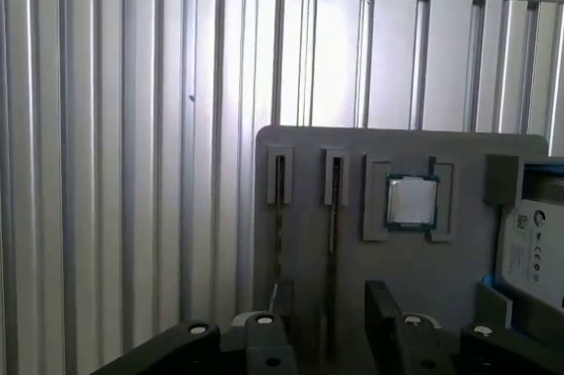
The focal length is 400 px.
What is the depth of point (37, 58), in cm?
25.6
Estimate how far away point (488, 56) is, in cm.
27.5
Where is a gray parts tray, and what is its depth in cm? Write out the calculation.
Position in the image: (432, 269)
Opposite edges: (254, 257), (492, 266)
Size in pixels = √((492 − 254)² + (266 − 257)²) = 238 px
True size ≈ 17.1 cm
Depth = focal length × true size / size in pixels = 400 × 17.1 / 238 = 28.7 cm
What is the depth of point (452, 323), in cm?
28.5
